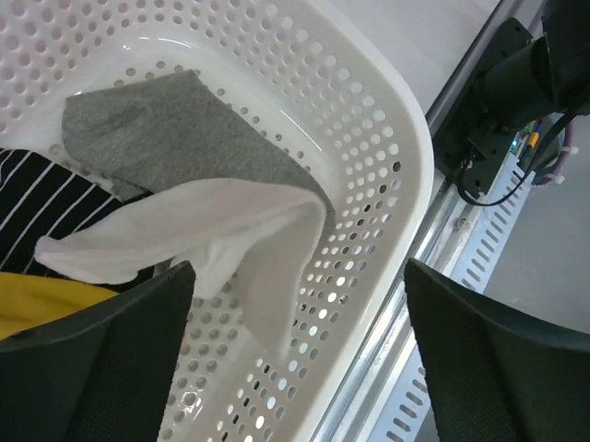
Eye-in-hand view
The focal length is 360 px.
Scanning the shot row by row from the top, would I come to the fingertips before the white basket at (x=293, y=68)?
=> no
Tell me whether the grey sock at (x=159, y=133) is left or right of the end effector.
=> left
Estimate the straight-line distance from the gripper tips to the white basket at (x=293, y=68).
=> 15.8 cm
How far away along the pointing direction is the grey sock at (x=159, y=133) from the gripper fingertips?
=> 11.2 cm
